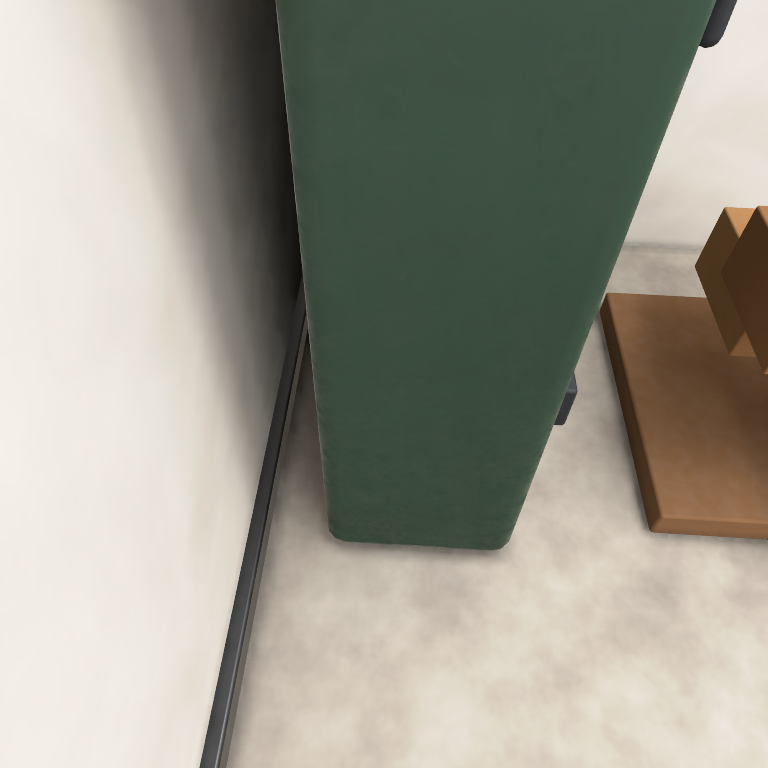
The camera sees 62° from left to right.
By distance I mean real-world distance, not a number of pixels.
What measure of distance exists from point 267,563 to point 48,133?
1.302 metres

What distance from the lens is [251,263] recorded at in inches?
60.90

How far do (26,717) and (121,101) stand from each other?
720mm

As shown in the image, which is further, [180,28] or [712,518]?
[712,518]

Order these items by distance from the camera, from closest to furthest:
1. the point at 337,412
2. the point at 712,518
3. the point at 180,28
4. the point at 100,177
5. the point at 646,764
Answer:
the point at 100,177 < the point at 180,28 < the point at 337,412 < the point at 646,764 < the point at 712,518

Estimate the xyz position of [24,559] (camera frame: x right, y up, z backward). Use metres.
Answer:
(-0.365, -0.178, -0.649)

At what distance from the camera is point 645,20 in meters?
0.698

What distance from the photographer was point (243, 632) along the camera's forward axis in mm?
1519

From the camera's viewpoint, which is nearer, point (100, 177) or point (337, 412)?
point (100, 177)

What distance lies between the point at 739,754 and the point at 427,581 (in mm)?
801

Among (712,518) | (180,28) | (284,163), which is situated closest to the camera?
(180,28)

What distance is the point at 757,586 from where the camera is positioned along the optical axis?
1.709 m

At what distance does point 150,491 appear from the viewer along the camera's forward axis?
979 mm

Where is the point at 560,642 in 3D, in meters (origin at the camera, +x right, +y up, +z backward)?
(0.443, -0.649, -1.605)

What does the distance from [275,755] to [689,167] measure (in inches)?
90.90

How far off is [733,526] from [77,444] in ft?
5.504

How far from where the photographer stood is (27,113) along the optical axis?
0.611m

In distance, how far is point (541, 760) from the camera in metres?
1.438

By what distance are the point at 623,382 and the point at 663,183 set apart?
0.861 m

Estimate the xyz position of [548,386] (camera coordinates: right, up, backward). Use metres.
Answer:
(0.304, -0.005, -1.180)

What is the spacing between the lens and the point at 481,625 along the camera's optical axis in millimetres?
1627

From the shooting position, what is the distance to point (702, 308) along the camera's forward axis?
2250 millimetres

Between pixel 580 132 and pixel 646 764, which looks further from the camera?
pixel 646 764
